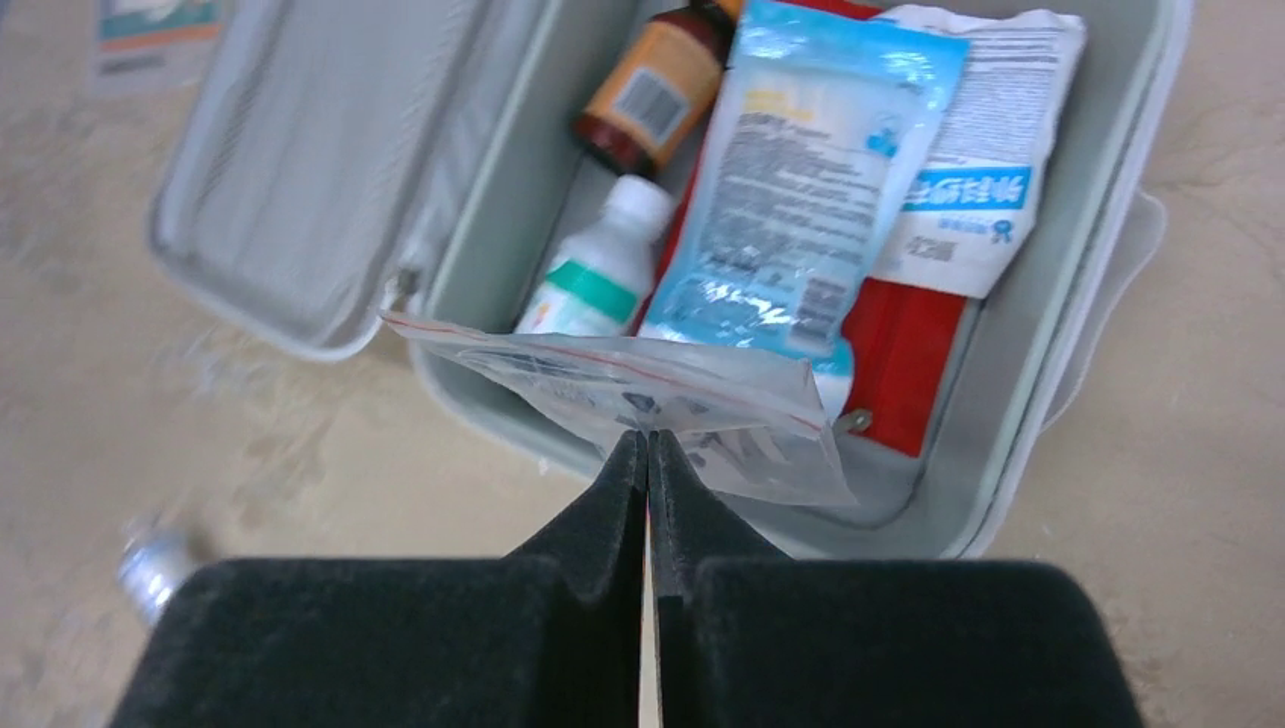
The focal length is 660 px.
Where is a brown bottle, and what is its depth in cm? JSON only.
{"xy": [653, 99], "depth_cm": 27.9}
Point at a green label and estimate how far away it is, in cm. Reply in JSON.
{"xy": [582, 281], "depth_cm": 27.6}
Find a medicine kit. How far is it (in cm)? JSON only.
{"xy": [381, 181], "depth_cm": 25.2}
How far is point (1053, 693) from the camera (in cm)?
3.0
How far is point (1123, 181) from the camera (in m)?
0.216
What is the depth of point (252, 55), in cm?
33.1
